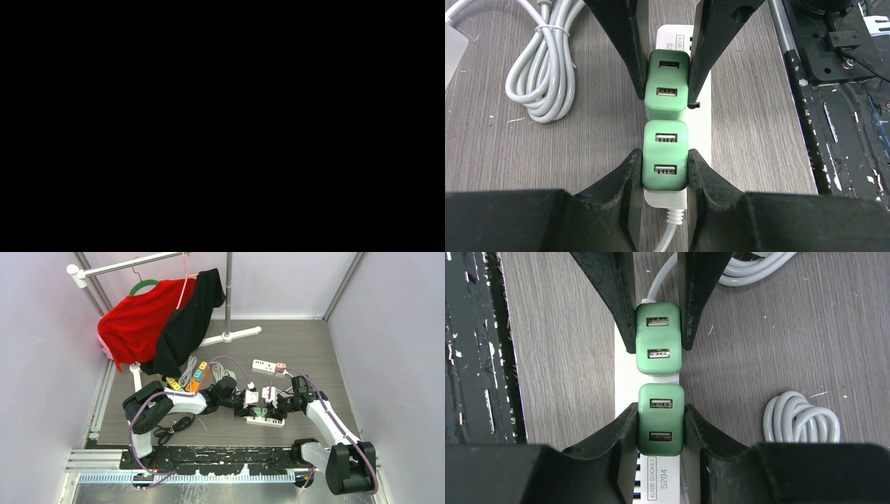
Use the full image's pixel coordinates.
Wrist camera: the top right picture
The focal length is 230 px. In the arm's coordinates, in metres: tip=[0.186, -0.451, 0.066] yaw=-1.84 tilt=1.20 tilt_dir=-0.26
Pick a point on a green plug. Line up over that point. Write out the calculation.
Green plug: at (665, 137)
Where the gripper would land: (663, 154)
Gap right in the image ≈ 0.002 m
Gap up in the image ≈ 0.005 m
Image right, in the arm's axes = (cos(yaw), sin(yaw)) = (cos(-1.84), sin(-1.84)) = (-0.266, -0.964)
Image up, in the arm's axes = (-sin(yaw), cos(yaw)) = (0.964, -0.266)
Move = gap right · image right + gap up · image up = 0.002 · (-0.266, -0.964) + 0.005 · (0.964, -0.266) = (0.004, -0.003) m
Target = tip + move = (0.186, -0.451) + (0.004, -0.003) = (0.190, -0.454) m
Distance to move = √(0.004² + (-0.003)²) = 0.005 m
Already lined up (within 0.02 m)? 0.005 < 0.02, so yes
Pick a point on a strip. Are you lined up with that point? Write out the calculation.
Strip: at (701, 131)
Where the gripper would land: (663, 154)
Gap right in the image ≈ 0.028 m
Gap up in the image ≈ 0.022 m
Image right, in the arm's axes = (cos(yaw), sin(yaw)) = (cos(-1.84), sin(-1.84)) = (-0.266, -0.964)
Image up, in the arm's axes = (-sin(yaw), cos(yaw)) = (0.964, -0.266)
Move = gap right · image right + gap up · image up = 0.028 · (-0.266, -0.964) + 0.022 · (0.964, -0.266) = (0.014, -0.033) m
Target = tip + move = (0.186, -0.451) + (0.014, -0.033) = (0.200, -0.484) m
Distance to move = √(0.014² + (-0.033)²) = 0.036 m
Lined up (within 0.02 m)? 0.036 ≥ 0.02, so no
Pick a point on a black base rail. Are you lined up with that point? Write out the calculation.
Black base rail: at (833, 79)
Where the gripper would land: (663, 154)
Gap right in the image ≈ 0.158 m
Gap up in the image ≈ 0.080 m
Image right, in the arm's axes = (cos(yaw), sin(yaw)) = (cos(-1.84), sin(-1.84)) = (-0.266, -0.964)
Image up, in the arm's axes = (-sin(yaw), cos(yaw)) = (0.964, -0.266)
Move = gap right · image right + gap up · image up = 0.158 · (-0.266, -0.964) + 0.080 · (0.964, -0.266) = (0.035, -0.174) m
Target = tip + move = (0.186, -0.451) + (0.035, -0.174) = (0.221, -0.625) m
Distance to move = √(0.035² + (-0.174)²) = 0.177 m
Lined up (within 0.02 m)? 0.177 ≥ 0.02, so no
